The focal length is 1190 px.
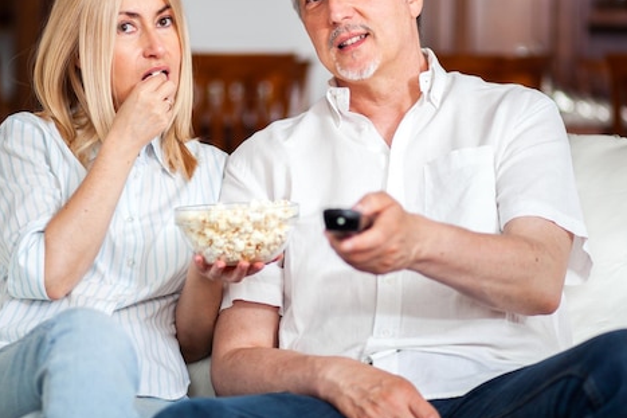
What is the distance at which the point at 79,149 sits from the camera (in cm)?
197

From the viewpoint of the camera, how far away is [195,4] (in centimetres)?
497

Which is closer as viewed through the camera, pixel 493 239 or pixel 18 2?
pixel 493 239

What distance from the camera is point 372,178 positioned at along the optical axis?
1926 millimetres

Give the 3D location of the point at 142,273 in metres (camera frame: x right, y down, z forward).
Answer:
(-0.28, 0.10, 1.93)

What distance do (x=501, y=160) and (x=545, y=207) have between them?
0.14 metres

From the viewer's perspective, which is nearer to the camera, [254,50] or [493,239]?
[493,239]

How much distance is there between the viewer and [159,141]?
6.67ft

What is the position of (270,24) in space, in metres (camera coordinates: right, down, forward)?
(-0.18, -0.77, 4.99)

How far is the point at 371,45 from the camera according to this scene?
1.96 m

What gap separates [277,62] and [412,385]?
1929mm

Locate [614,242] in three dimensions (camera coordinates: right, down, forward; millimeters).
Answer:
(534, 60, 2117)

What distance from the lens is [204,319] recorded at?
6.40 feet

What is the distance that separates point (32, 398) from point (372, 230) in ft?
1.79

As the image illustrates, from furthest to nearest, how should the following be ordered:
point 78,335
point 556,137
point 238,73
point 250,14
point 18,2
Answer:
point 18,2
point 250,14
point 238,73
point 556,137
point 78,335

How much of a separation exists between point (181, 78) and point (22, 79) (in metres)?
4.09

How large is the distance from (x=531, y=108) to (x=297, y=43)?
316 cm

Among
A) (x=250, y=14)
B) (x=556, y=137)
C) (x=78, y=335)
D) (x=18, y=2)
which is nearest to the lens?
(x=78, y=335)

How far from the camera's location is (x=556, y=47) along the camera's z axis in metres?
5.04

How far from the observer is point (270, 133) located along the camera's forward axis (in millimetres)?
2031

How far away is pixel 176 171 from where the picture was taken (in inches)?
79.3

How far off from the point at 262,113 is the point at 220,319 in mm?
1608

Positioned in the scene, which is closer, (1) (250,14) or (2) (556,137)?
(2) (556,137)
